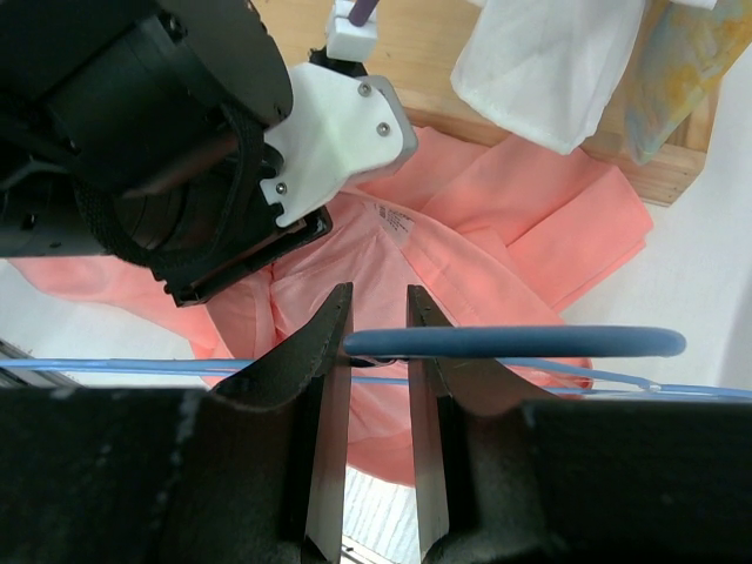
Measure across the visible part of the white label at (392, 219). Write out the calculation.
True span ≈ 2.8 cm
Opposite edges: (376, 203), (408, 235)
Span in pixels = √((408 − 376)² + (235 − 203)²) = 45 px
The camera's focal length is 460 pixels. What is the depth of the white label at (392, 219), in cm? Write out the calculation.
Distance from the camera = focal length × true span / span in pixels = 460 × 2.8 / 45 = 28.6 cm
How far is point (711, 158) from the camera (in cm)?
39.6
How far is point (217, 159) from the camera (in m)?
0.141
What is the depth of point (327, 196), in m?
0.207
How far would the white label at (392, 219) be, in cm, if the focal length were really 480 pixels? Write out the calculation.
Distance from the camera = focal length × true span / span in pixels = 480 × 2.8 / 45 = 29.9 cm
